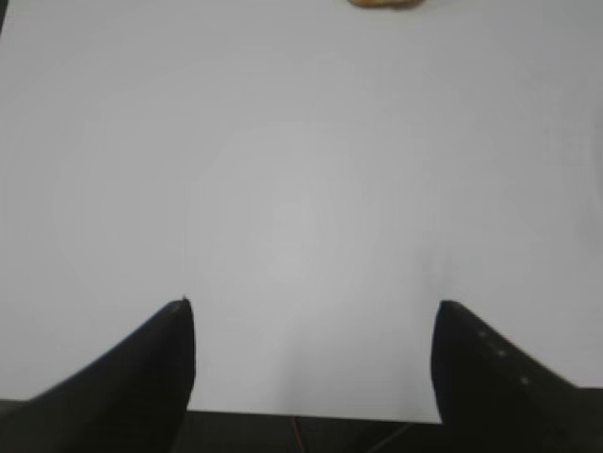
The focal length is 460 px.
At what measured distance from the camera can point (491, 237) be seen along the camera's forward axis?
12.57 inches

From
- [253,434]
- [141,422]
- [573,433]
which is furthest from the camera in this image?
[253,434]

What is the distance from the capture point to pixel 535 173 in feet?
1.090

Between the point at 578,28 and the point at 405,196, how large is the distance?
19.7 centimetres

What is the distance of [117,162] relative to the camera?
0.347 m

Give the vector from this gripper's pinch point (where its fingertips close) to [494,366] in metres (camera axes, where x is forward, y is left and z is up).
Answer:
(-0.035, -0.033, 0.003)

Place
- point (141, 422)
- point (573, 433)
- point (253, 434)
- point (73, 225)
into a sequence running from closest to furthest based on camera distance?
point (573, 433) < point (141, 422) < point (253, 434) < point (73, 225)

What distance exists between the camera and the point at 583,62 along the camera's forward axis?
1.170 ft

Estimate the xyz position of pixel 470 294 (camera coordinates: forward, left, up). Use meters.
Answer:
(0.308, -0.112, -0.055)

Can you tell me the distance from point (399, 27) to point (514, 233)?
0.183 m

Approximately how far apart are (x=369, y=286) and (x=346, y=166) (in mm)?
88

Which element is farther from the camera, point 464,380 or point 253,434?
point 253,434

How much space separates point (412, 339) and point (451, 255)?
63 millimetres

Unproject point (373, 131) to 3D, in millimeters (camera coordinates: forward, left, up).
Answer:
(347, -54, 59)

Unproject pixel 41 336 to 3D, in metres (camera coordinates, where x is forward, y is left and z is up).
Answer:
(0.311, 0.172, -0.083)

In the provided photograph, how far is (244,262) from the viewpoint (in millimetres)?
321

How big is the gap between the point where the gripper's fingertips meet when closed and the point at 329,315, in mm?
192

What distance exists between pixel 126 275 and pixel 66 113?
0.140 metres

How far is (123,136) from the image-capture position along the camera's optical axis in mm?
353

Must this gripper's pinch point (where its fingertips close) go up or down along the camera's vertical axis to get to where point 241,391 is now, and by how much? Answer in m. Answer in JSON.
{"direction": "down", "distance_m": 0.082}

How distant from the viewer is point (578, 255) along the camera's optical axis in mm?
314

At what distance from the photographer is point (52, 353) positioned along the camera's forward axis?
1.007 ft

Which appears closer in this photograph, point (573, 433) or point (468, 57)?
point (573, 433)

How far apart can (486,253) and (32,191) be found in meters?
0.327

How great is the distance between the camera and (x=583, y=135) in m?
0.339

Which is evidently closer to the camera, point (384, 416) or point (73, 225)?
point (384, 416)

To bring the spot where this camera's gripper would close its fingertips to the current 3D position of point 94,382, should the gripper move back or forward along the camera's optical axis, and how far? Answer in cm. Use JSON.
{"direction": "back", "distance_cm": 4.0}
